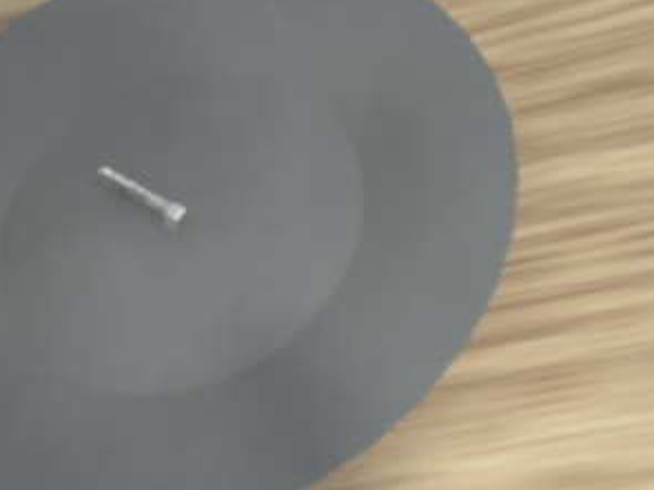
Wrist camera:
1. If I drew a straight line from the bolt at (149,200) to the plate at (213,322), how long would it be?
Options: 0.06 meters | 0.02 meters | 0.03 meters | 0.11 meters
0.06 meters
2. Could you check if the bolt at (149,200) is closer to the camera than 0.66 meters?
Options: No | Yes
Yes
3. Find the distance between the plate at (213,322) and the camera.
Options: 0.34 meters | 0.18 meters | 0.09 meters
0.34 meters
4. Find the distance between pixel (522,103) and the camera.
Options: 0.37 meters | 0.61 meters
0.37 meters
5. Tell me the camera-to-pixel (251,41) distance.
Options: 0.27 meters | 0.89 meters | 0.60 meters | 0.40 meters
0.40 meters
